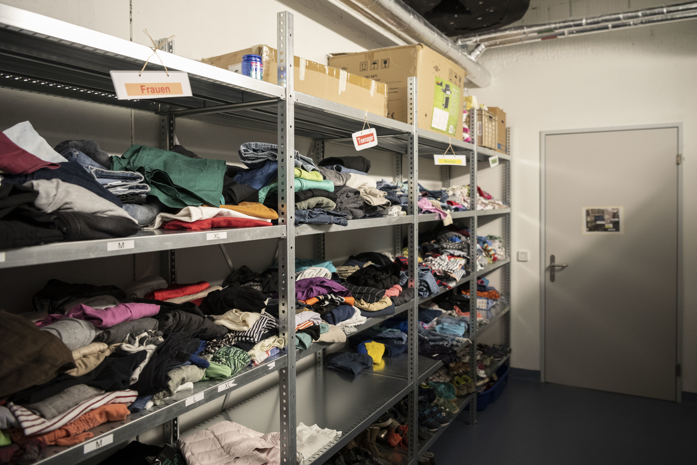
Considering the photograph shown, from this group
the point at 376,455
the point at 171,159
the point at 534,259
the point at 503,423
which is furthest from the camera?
the point at 534,259

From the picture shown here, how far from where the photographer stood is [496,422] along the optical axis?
12.1 ft

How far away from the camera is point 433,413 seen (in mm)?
3100

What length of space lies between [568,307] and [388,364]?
2426mm

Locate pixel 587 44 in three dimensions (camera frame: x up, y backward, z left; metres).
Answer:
(1.72, -4.27, -2.19)

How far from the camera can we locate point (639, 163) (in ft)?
13.6

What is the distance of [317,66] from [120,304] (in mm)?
1248

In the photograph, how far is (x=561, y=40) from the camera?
4.36 meters

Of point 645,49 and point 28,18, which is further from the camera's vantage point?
point 645,49

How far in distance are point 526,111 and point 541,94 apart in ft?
0.65

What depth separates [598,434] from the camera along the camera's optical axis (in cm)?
348

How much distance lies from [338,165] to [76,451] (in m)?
1.61

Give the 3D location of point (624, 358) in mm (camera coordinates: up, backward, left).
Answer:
(-1153, -4273, -2529)

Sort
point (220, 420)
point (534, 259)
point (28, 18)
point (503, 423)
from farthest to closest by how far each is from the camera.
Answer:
1. point (534, 259)
2. point (503, 423)
3. point (220, 420)
4. point (28, 18)

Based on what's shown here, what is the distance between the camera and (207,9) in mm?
2092

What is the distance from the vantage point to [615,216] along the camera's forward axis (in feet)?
14.0

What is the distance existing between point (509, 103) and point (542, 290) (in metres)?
1.88

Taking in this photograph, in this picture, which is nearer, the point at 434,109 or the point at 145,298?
the point at 145,298

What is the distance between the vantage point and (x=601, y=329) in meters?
4.36

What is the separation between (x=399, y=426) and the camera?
2834mm

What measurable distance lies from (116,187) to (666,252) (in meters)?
4.46

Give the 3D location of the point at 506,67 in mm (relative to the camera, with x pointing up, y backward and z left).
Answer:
(1625, -4609, -1564)

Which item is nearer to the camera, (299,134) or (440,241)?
(299,134)
